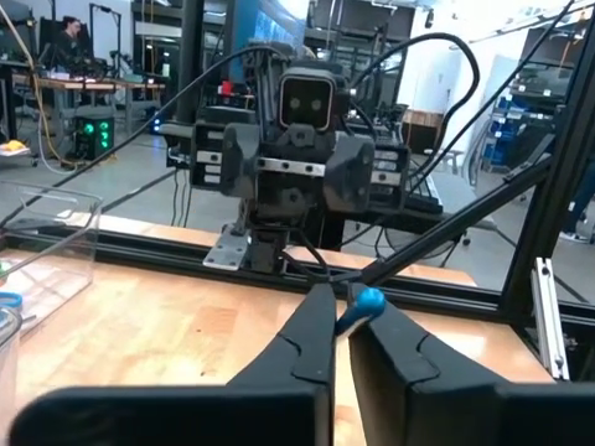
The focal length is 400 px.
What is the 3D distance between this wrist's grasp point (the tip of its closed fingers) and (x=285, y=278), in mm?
463

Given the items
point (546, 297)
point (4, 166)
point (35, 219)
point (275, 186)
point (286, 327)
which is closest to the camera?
point (286, 327)

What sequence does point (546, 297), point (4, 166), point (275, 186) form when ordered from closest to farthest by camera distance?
point (275, 186), point (546, 297), point (4, 166)

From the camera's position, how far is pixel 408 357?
6.6 cm

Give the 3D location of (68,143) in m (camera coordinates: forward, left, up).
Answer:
(4.304, 2.461, 0.860)

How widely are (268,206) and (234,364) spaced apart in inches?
6.56

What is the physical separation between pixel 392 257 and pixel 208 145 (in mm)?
316

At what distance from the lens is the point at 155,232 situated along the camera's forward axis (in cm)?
67.7

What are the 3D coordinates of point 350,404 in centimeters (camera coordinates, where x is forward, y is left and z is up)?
(37.5, -5.0, -17.1)

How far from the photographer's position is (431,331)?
522 mm

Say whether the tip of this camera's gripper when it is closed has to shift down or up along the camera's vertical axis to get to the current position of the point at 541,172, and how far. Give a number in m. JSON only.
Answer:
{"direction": "up", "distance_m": 0.083}

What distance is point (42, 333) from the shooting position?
15.99 inches

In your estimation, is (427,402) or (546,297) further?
(546,297)

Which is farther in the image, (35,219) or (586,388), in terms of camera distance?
(35,219)

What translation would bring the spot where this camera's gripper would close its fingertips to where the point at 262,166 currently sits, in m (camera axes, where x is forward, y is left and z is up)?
(0.246, 0.041, 0.070)

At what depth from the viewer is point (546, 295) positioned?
20.13 inches

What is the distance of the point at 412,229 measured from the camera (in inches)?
33.29

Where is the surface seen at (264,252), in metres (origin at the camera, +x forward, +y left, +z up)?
(0.568, 0.046, -0.041)

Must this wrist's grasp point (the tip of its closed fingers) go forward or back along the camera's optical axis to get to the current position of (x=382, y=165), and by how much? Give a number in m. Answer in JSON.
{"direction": "forward", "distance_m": 0.240}

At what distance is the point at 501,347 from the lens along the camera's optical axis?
507mm

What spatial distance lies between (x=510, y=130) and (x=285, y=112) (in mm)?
5231

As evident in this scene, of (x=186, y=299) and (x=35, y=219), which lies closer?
(x=186, y=299)

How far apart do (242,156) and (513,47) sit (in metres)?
5.374

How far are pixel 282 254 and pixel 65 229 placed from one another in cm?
33.3

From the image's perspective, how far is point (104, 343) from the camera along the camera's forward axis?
0.406 metres

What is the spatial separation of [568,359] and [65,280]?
27.32 inches

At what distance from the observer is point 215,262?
0.573 meters
